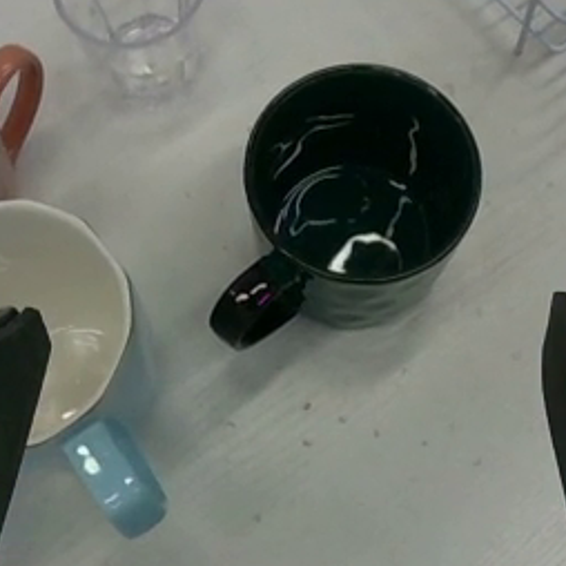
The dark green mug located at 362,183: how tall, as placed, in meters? ~0.08 m.
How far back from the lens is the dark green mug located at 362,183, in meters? ~0.40 m.
